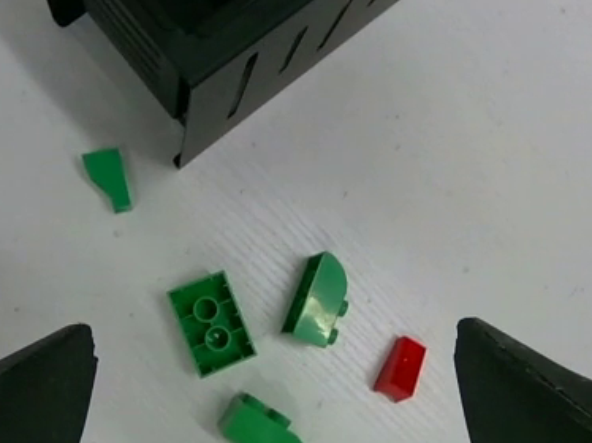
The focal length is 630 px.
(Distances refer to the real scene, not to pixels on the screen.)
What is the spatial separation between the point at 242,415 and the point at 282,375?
0.142ft

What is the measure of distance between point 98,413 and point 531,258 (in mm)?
269

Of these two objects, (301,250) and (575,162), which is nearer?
(301,250)

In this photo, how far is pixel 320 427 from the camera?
34.4 cm

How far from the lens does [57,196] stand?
333 millimetres

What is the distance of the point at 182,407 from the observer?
329mm

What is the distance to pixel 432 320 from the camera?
368 mm

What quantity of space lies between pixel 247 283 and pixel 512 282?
164mm

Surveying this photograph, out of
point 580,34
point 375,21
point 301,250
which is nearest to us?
point 301,250

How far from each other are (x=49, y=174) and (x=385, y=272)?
0.636 feet

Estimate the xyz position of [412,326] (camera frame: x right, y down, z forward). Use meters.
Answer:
(0.068, 0.062, 0.364)

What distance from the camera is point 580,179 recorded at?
0.405 meters

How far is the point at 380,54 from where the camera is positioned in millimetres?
387

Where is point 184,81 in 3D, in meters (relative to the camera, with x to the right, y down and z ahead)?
(-0.040, -0.050, 0.227)

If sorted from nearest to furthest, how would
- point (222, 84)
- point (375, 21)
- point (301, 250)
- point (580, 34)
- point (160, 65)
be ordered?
1. point (222, 84)
2. point (160, 65)
3. point (301, 250)
4. point (375, 21)
5. point (580, 34)

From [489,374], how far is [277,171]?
0.827 ft

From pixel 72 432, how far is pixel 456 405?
280mm

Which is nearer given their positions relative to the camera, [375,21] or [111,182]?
[111,182]

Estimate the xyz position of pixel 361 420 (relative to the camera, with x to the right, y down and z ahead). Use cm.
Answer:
(3.7, 11.3, 34.9)

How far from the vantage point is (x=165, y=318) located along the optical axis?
33.5cm

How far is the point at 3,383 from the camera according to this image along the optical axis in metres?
0.103

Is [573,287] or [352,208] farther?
[573,287]

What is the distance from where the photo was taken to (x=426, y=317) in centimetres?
36.7
